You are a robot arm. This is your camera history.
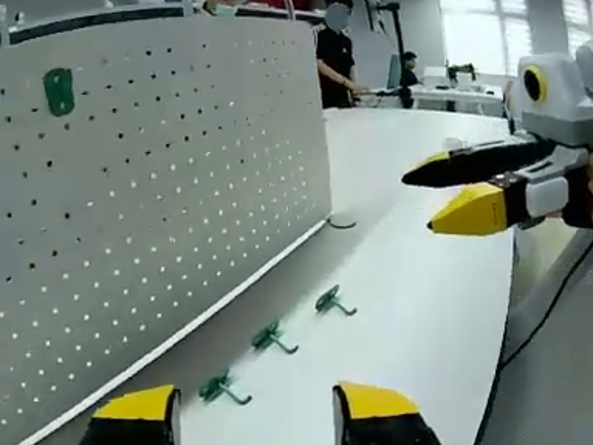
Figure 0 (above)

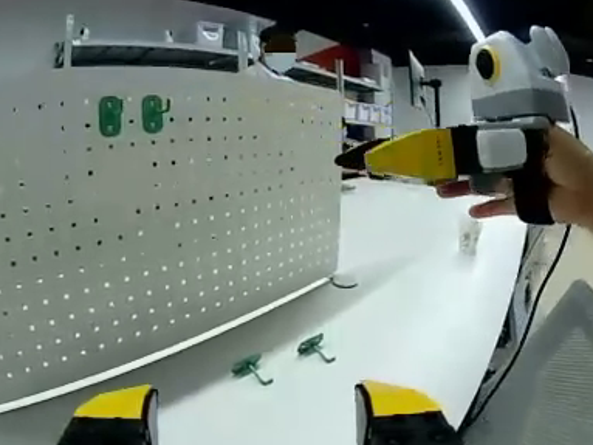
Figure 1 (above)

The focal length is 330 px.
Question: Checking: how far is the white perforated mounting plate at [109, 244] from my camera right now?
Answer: 31.8 cm

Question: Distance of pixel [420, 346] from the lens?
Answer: 42.9 cm

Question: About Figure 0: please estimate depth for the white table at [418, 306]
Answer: 38.9 cm

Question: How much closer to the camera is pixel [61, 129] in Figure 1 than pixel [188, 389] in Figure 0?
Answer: 4.9 cm

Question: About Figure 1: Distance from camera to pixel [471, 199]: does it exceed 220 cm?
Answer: no

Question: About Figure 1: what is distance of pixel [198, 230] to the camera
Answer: 40.6 cm

